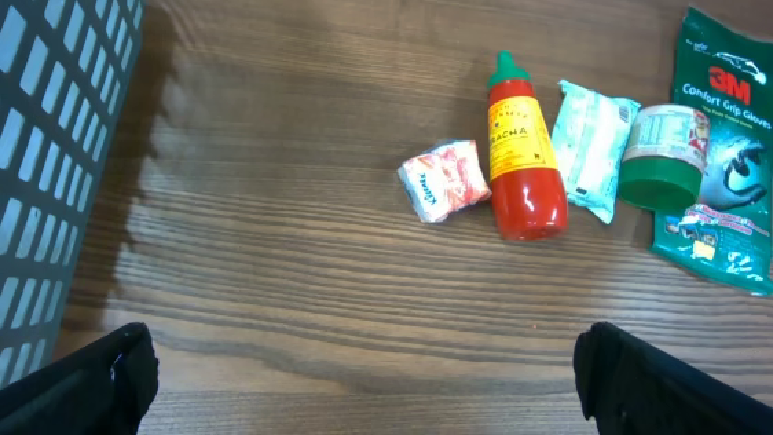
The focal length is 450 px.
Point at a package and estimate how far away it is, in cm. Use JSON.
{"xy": [596, 117], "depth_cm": 42.8}
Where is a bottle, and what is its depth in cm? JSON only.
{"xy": [526, 175], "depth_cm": 37.0}
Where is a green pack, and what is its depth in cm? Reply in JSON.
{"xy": [731, 69], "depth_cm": 49.1}
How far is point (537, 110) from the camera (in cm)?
39.8
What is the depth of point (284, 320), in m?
0.359
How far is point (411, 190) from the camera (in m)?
0.381
